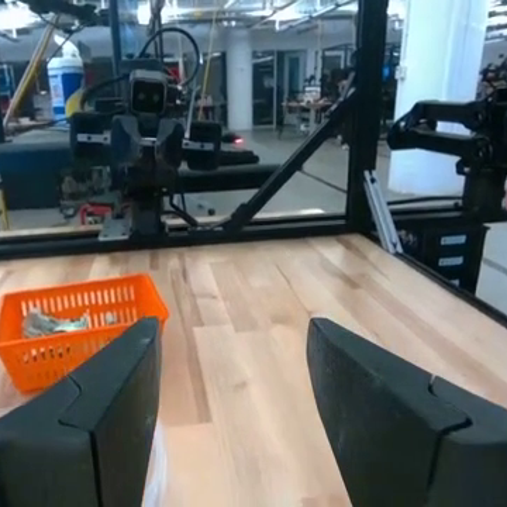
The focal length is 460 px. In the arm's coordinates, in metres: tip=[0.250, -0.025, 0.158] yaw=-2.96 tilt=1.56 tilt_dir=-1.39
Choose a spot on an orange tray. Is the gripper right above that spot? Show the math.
Orange tray: pixel (120, 300)
Where the gripper would land: below the image
Error right in the image: about -0.094 m
Error up in the image: about 0.344 m
Image right, in the arm's axes = (cos(yaw), sin(yaw)) = (cos(-2.96), sin(-2.96)) = (-0.984, -0.181)
Image up, in the arm's axes = (-sin(yaw), cos(yaw)) = (0.181, -0.984)
Move = error right * image right + error up * image up = -0.094 * (-0.984, -0.181) + 0.344 * (0.181, -0.984) = (0.155, -0.321) m
Target = tip + move = (0.250, -0.025) + (0.155, -0.321) = (0.405, -0.346) m
Distance to move = sqrt(0.155^2 + (-0.321)^2) = 0.356 m
Lined up (within 0.02 m)? 0.356 >= 0.02, so no
